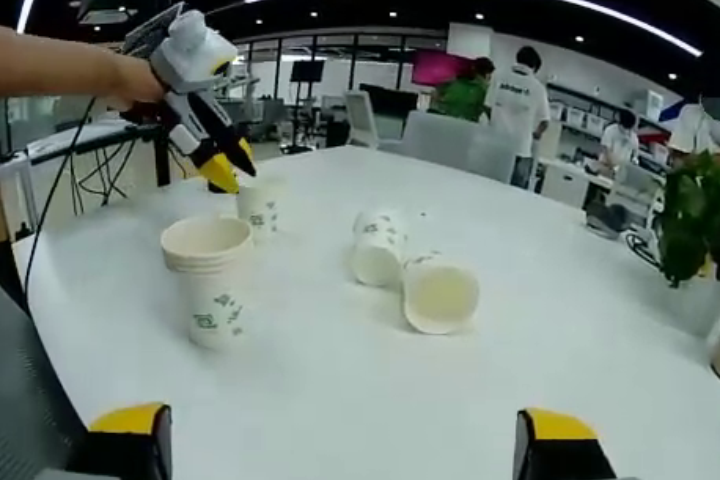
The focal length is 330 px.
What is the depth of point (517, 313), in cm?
35.5
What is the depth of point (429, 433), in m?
0.21
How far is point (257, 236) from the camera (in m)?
0.44
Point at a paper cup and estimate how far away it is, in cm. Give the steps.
Location: (379, 232)
Opposite edges: (375, 285), (382, 212)
Span in pixels = √((382 − 375)² + (285 − 212)²) = 73 px
Actual span ≈ 8.9 cm
Depth = focal length × actual span / span in pixels = 330 × 8.9 / 73 = 40.2 cm
